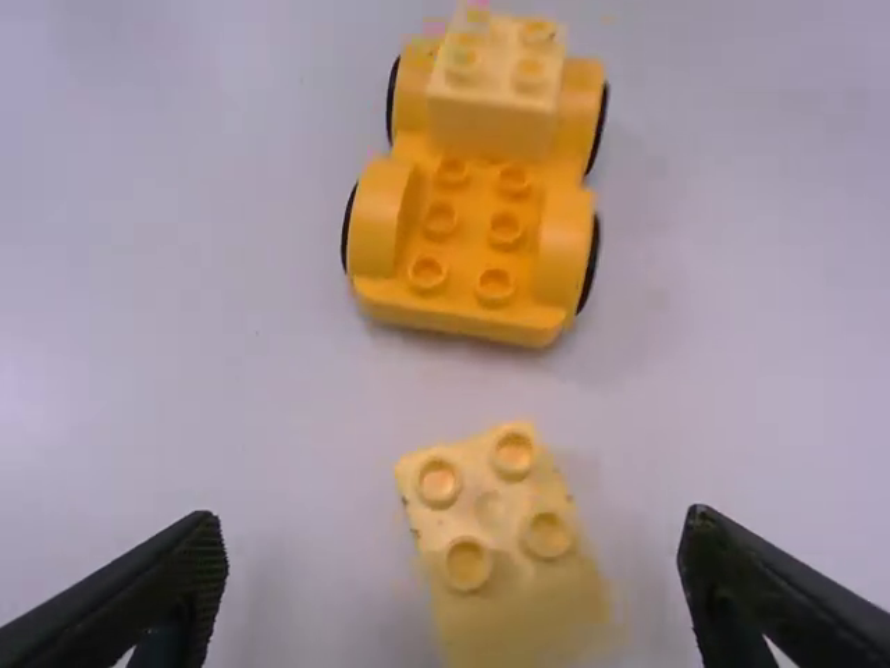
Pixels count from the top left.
fingertip-to-pale yellow block near [494, 105] distance ... 97 mm
fingertip-to-loose block near [508, 535] lateral offset ... right 11 mm
forward distance from fingertips along the gripper's pointing direction to the loose block near [508, 535] ... 6 mm
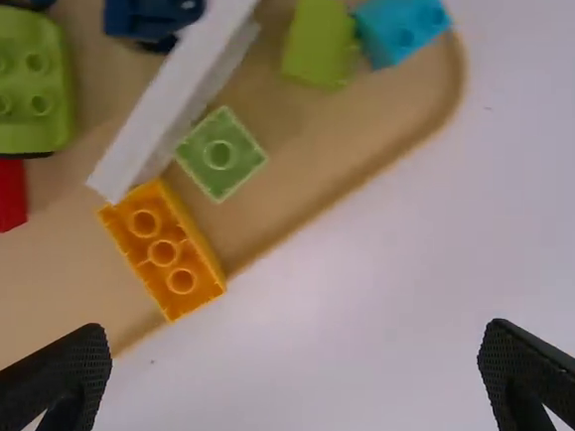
fingertip-to-light blue block near [390, 13] distance ... 144 mm
fingertip-to-large green block near [18, 133] lateral offset ... left 114 mm
forward distance from fingertips along the gripper's pointing direction to the large green block near [18, 133] ... 85 mm
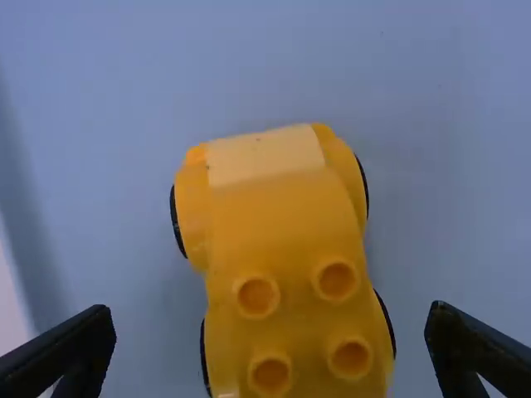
fingertip-to-blue tray near [440, 84] distance ... 117 mm
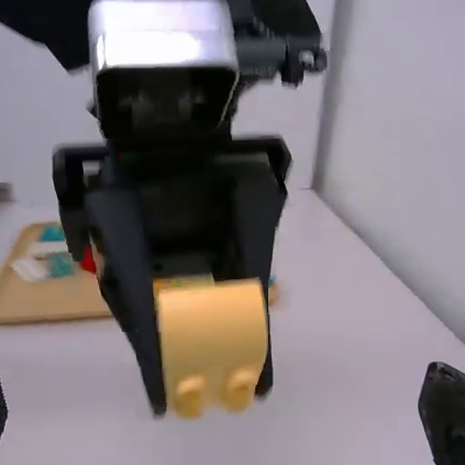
fingertip-to-yellow block near [212, 342] distance ... 30 mm
